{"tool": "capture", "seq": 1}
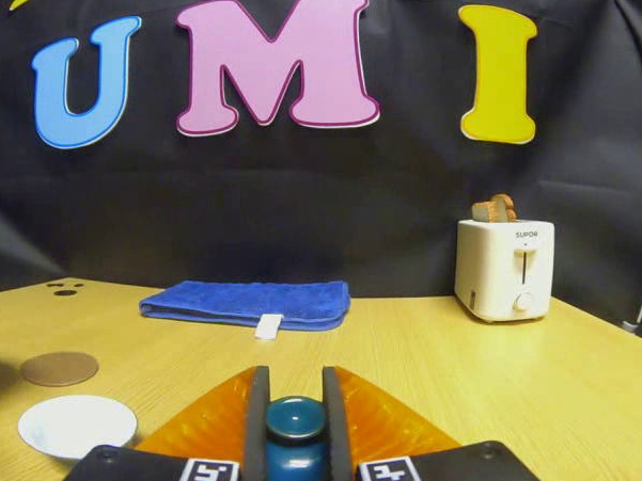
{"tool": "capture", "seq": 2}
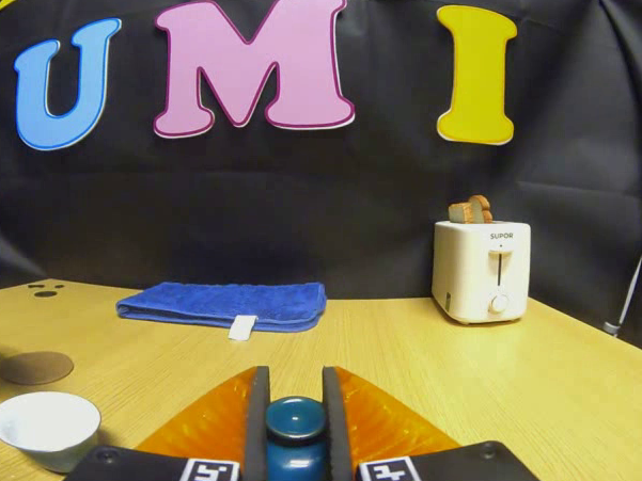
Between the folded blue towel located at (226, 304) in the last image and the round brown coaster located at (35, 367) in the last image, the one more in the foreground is the round brown coaster.
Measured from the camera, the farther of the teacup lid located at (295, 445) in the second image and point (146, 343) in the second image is point (146, 343) in the second image.
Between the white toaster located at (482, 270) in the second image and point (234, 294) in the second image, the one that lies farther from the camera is point (234, 294) in the second image.
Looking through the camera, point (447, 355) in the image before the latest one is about 391 mm away.
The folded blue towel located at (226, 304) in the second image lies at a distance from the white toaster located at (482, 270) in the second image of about 426 mm.
